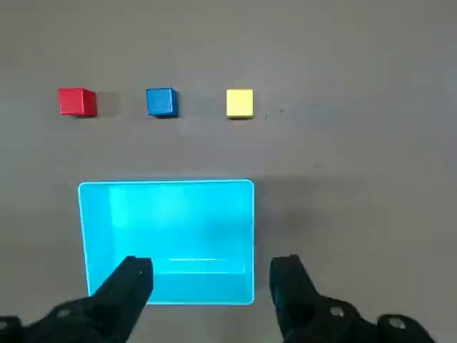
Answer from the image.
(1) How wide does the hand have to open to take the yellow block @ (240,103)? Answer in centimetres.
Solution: Approximately 5.2 centimetres.
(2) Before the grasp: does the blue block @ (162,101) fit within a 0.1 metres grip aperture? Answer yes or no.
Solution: Yes.
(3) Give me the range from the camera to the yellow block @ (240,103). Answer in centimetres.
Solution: Approximately 52.1 centimetres.
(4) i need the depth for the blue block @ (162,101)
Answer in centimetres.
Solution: Approximately 52.3 centimetres.
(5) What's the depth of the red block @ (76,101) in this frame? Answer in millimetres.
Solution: Approximately 528 millimetres.
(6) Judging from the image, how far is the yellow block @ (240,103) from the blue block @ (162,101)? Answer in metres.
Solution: Approximately 0.147 metres.
